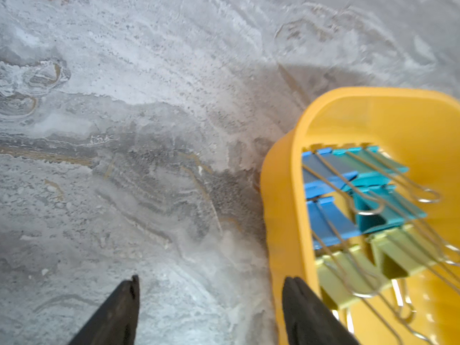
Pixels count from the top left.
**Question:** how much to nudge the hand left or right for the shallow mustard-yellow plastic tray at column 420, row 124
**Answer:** 151 mm right

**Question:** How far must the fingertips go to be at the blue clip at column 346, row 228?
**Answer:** about 112 mm

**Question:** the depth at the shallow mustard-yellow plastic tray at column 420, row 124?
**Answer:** about 175 mm

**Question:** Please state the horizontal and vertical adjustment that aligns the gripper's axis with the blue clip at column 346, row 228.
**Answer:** 90 mm right and 30 mm down

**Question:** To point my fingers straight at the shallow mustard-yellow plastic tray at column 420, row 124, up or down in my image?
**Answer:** up

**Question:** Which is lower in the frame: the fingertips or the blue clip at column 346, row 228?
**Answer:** the fingertips

